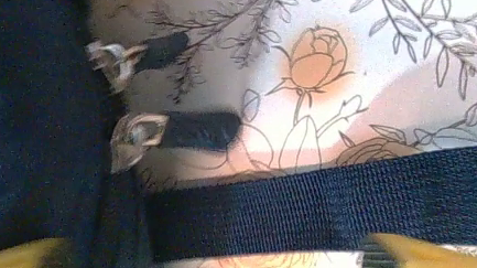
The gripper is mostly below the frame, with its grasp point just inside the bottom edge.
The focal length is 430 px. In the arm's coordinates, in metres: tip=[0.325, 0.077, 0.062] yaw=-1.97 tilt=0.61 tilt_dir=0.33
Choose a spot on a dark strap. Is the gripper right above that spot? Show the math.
Dark strap: pixel (353, 204)
Spot straight below the gripper: (275, 207)
Offset right in the picture ≈ 0.024 m
Offset up in the picture ≈ 0.003 m
Picture right, in the arm's axes = (cos(yaw), sin(yaw)) = (cos(-1.97), sin(-1.97)) = (-0.389, -0.921)
Picture up, in the arm's axes = (-sin(yaw), cos(yaw)) = (0.921, -0.389)
Move = offset right * picture right + offset up * picture up = 0.024 * (-0.389, -0.921) + 0.003 * (0.921, -0.389) = (-0.007, -0.023) m
New position = tip + move = (0.325, 0.077) + (-0.007, -0.023) = (0.318, 0.054) m
Length of the move = sqrt((-0.007)^2 + (-0.023)^2) = 0.024 m
Lined up (within 0.02 m)? 0.024 >= 0.02, so no
